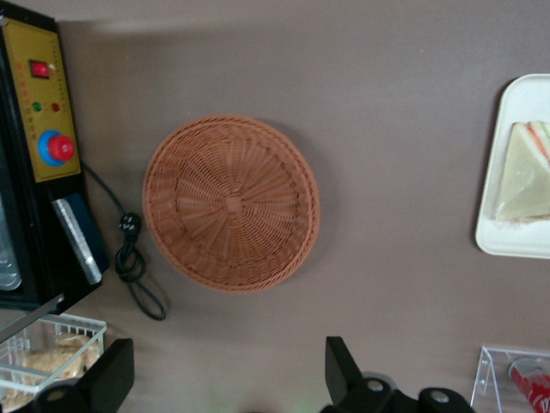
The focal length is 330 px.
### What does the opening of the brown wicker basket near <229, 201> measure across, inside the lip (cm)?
27.4 cm

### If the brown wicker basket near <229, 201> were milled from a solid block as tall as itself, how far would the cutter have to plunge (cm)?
4.5 cm

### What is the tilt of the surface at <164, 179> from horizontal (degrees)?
53 deg

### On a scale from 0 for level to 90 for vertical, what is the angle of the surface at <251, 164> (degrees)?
2 deg

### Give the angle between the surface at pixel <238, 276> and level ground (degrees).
53 deg

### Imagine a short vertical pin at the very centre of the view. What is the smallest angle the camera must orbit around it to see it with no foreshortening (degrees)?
72 deg

